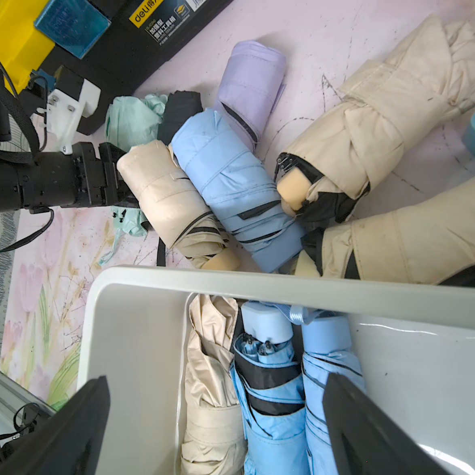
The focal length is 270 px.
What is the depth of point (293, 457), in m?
0.195
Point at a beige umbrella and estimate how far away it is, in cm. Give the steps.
Position in the image: (406, 93)
Opposite edges: (347, 79), (408, 149)
Size in the image = sqrt((408 - 347)^2 + (149 - 79)^2) = 93 px
Real size: about 7.1 cm
Distance from the camera = focal length * real size / size in the image = 270 * 7.1 / 93 = 20.6 cm
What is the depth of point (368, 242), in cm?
19.6
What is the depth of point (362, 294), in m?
0.112
